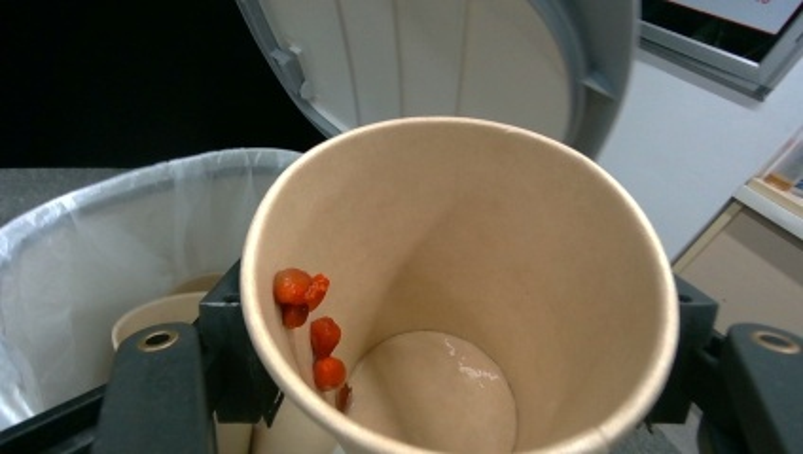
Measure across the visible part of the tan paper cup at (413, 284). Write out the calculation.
Real size ≈ 7.1 cm
Edges: (241, 284), (673, 284)
Size in the image = 673 − 241 = 432 px
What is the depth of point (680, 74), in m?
1.197
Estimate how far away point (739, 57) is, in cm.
108.3
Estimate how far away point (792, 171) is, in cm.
109.4
